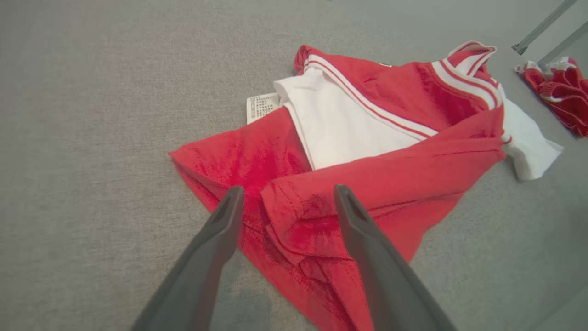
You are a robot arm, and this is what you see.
As seen in the photo, which lies farther from the camera: the surface at (303, 90) or the surface at (261, 93)? Answer: the surface at (261, 93)
which one is more distant the surface at (484, 268) or the surface at (108, 136) Answer: the surface at (484, 268)
How far does the surface at (484, 268) sit from the surface at (425, 108)? Answer: around 14.8 cm
Tell me how far into the scene the surface at (292, 161) sits, measured from the camera. Answer: around 15.4 cm
Give me the range from the camera to the surface at (425, 108). Answer: around 20.9 cm
please estimate depth for the surface at (63, 252) Answer: around 11.3 cm
